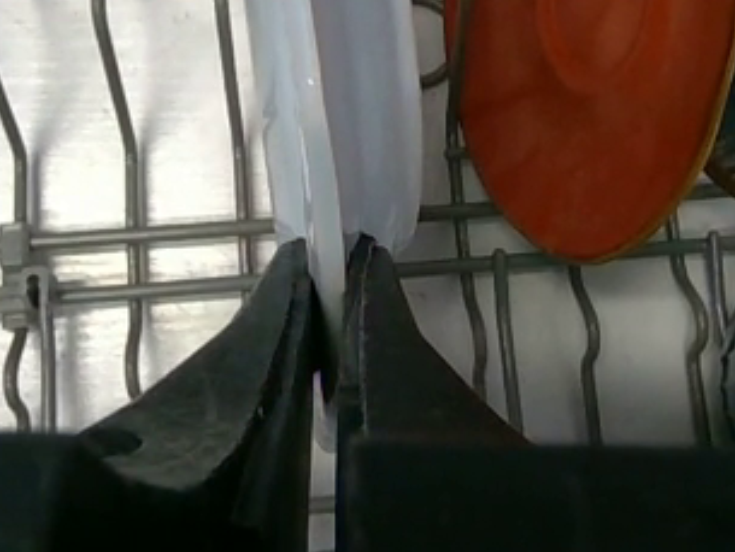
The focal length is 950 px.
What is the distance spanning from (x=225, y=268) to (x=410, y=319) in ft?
0.48

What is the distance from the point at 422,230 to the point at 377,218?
12.0 centimetres

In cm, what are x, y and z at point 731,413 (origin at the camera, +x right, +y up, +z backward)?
(9.0, -3.3, -23.8)

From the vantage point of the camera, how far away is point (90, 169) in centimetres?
25.4

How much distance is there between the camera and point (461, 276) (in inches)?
9.98

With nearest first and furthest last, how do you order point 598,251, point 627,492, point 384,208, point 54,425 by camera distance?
point 627,492, point 384,208, point 598,251, point 54,425

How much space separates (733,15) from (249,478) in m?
0.12

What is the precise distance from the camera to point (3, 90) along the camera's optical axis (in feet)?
0.82

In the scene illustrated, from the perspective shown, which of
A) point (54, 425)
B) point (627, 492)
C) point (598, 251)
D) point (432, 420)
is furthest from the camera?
point (54, 425)

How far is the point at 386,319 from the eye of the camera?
11.2cm

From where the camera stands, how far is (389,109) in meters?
0.13

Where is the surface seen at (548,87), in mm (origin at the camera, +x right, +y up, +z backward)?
(41, 43, -212)

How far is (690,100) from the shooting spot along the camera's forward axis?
16.5 centimetres

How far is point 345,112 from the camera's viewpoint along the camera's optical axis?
0.400 feet

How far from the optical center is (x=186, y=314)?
25.0cm

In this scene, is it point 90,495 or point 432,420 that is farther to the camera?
point 432,420

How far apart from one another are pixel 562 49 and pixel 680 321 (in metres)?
0.09

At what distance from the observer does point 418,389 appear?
91 millimetres

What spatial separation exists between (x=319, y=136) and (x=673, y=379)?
0.566 feet

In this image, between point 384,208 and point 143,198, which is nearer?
point 384,208

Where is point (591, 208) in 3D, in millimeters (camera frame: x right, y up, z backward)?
(47, 14, -197)

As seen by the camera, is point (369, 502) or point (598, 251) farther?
point (598, 251)
